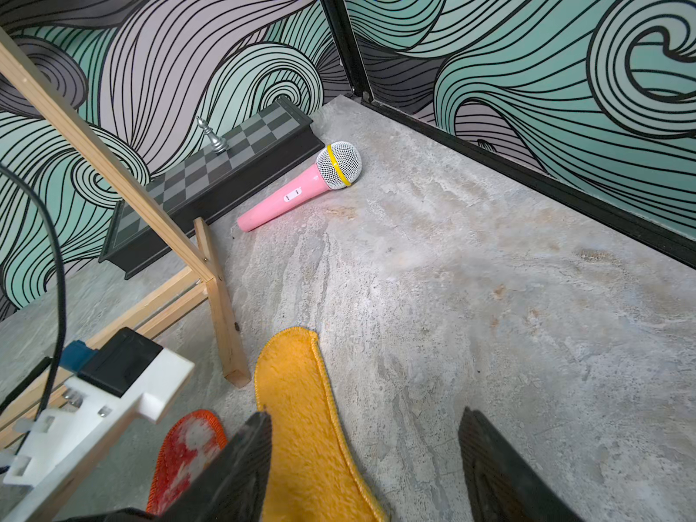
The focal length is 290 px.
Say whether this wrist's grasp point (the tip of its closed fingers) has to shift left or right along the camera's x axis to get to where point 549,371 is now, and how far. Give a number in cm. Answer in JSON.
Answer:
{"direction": "right", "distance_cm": 12.4}

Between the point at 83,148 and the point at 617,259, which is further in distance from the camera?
the point at 83,148

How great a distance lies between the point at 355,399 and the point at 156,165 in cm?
56.2

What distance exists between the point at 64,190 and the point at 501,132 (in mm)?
689

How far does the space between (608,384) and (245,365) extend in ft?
0.886

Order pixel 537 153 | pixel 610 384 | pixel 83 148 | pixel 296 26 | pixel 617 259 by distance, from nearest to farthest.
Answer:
pixel 610 384, pixel 617 259, pixel 83 148, pixel 537 153, pixel 296 26

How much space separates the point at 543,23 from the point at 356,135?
10.41 inches

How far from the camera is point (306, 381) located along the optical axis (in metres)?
0.242

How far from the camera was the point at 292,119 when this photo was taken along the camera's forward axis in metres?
0.489

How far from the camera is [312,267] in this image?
1.051 ft

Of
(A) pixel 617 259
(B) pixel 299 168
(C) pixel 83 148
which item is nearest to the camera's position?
(A) pixel 617 259

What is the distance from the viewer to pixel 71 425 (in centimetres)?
16.4

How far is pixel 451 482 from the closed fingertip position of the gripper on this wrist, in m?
0.117

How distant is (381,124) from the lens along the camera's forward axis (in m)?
0.448

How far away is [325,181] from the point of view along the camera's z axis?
37.4cm

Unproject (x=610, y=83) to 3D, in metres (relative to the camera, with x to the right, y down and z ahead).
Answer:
(0.206, -0.130, 0.215)

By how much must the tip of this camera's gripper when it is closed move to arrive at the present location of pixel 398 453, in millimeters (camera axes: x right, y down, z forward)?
(27, 67, 95)

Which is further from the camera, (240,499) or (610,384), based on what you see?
(610,384)

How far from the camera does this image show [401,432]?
0.643ft

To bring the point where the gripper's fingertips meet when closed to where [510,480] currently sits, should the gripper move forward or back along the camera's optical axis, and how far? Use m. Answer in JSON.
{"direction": "back", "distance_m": 0.032}

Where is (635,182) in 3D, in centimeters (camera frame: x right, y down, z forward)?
(24.5, -6.3, 23.4)

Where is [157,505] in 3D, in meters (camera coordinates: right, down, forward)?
(-0.141, 0.170, 0.229)

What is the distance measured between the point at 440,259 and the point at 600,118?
17.3 centimetres

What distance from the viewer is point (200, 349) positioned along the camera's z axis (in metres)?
0.311

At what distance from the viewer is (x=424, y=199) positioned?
0.317 m

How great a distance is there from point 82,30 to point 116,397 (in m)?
0.527

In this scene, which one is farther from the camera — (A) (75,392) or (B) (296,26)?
(B) (296,26)
